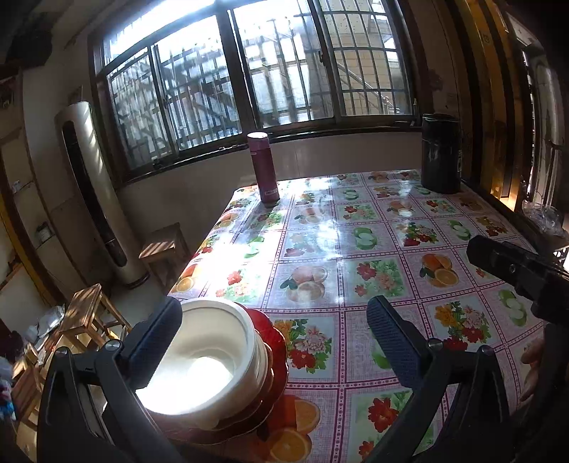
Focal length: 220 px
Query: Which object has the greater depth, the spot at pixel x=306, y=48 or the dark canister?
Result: the spot at pixel x=306, y=48
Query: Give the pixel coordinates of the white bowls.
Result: x=202, y=360
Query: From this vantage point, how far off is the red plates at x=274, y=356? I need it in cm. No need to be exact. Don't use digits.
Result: twenty-two centimetres
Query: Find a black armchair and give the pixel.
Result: can't see any black armchair
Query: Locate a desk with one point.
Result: x=355, y=249
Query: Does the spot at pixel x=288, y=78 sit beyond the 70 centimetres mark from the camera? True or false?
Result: true
